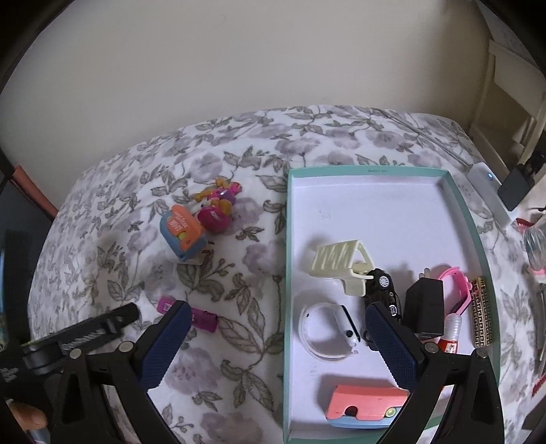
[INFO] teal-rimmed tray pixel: (x=324, y=210)
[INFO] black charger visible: True.
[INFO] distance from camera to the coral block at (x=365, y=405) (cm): 12.2
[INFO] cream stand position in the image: (x=340, y=261)
